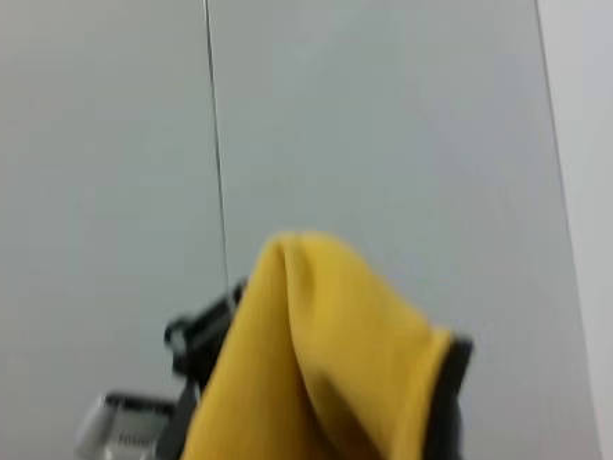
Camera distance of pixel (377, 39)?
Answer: 36.7 in
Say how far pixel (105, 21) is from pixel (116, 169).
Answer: 6.2 in
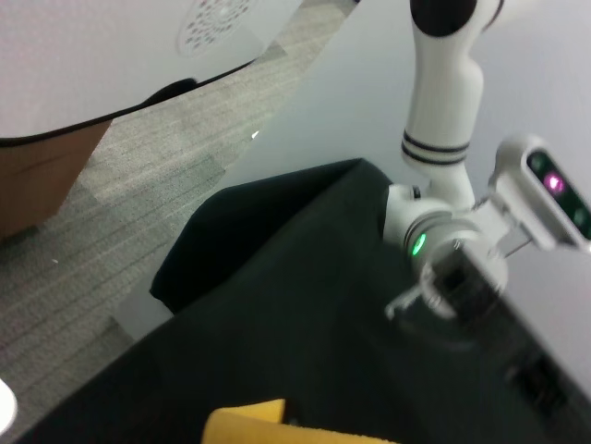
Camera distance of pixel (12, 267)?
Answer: 47.0 in
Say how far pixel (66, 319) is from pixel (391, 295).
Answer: 32.3 in
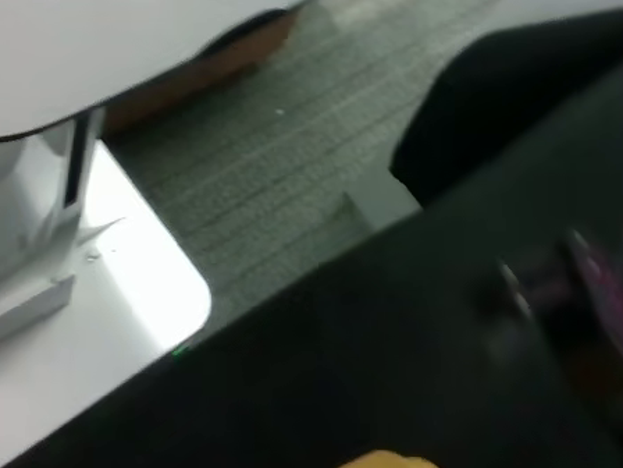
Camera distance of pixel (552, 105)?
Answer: 33.5 in
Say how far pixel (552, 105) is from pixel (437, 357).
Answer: 16.7 in
